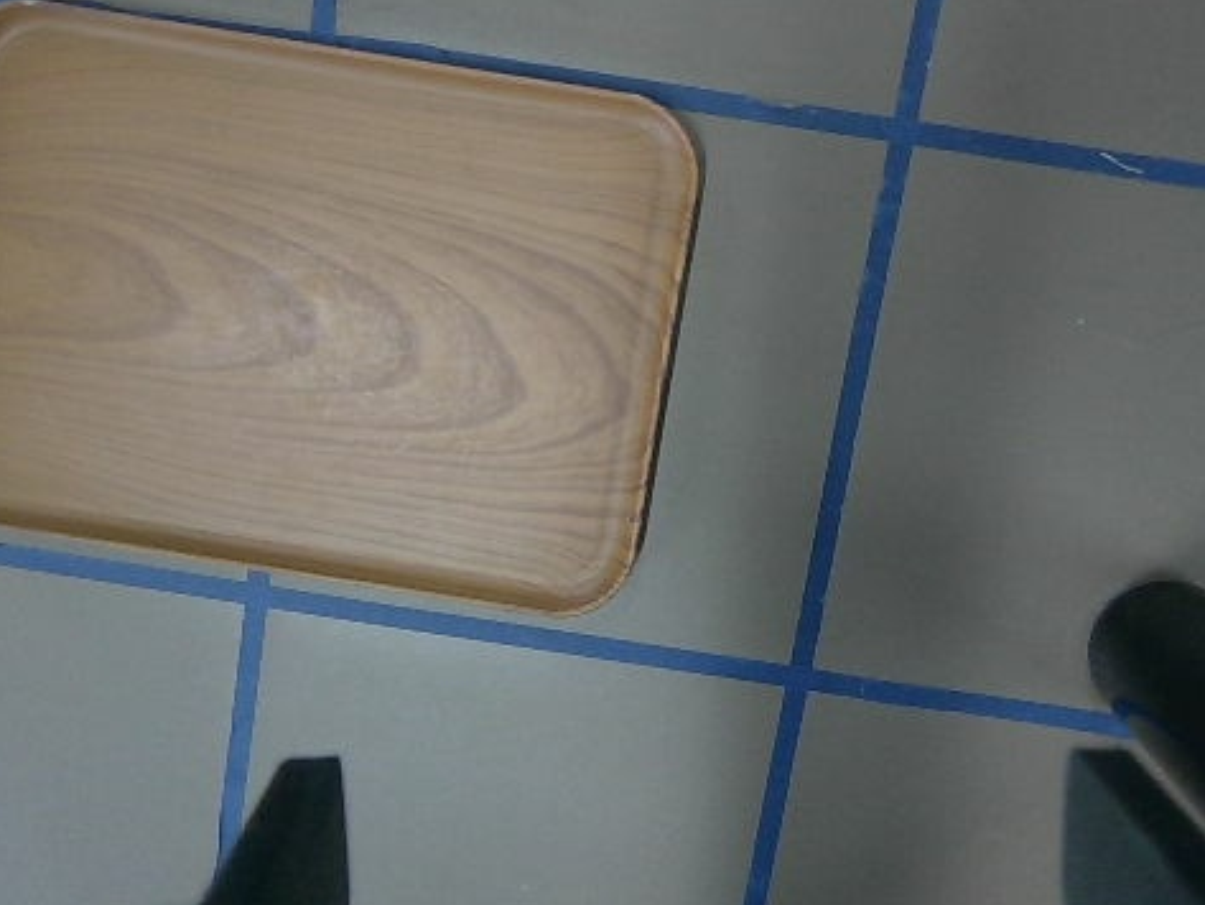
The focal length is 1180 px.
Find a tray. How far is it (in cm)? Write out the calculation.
Position in the image: (319, 309)
Opposite edges: (257, 561), (339, 50)
Size in the image = √((339 − 257)² + (561 − 50)²) = 518 px
Real size ≈ 22.4 cm
Depth = focal length × real size ÷ size in the image = 1180 × 22.4 ÷ 518 = 51.0 cm
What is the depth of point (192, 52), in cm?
49.1
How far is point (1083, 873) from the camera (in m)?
0.142
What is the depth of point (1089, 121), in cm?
48.7
